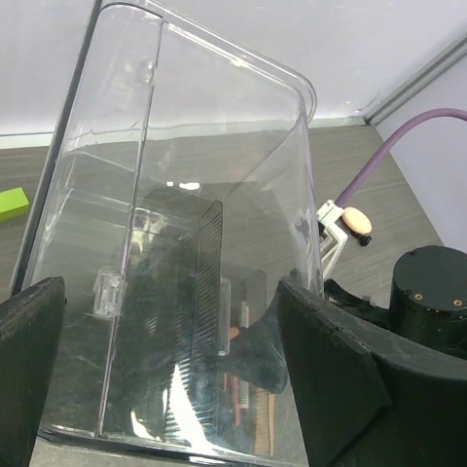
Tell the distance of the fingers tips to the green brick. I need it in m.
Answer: Approximately 0.39 m.
